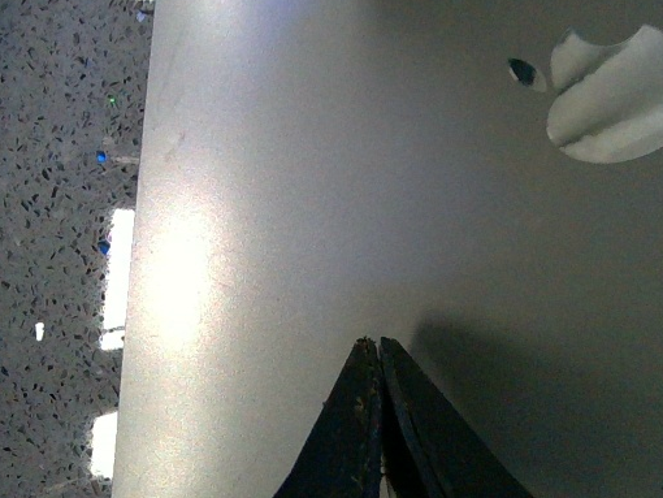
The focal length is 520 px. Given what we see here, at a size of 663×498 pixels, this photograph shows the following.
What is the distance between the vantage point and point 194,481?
12.3cm

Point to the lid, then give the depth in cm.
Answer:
(295, 180), 11.4 cm

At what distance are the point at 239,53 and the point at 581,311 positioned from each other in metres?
0.09

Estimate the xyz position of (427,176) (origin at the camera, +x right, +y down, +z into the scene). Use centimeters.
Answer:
(2.0, -1.6, 11.0)

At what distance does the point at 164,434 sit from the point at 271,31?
100 mm

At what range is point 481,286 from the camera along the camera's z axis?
109 millimetres

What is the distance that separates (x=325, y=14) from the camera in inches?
4.50

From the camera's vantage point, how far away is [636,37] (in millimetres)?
107

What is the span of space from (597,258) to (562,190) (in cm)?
1.6

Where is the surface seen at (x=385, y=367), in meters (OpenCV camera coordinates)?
(0.009, 0.021, 0.091)

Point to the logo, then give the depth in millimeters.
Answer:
[618,96], 107 millimeters

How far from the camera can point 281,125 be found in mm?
115

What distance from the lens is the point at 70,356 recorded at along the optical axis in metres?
0.15

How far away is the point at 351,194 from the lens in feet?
0.37

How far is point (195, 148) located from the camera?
12.4cm

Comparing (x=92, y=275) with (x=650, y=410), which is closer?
(x=650, y=410)

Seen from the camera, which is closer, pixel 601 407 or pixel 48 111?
pixel 601 407

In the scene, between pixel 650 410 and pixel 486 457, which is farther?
pixel 650 410
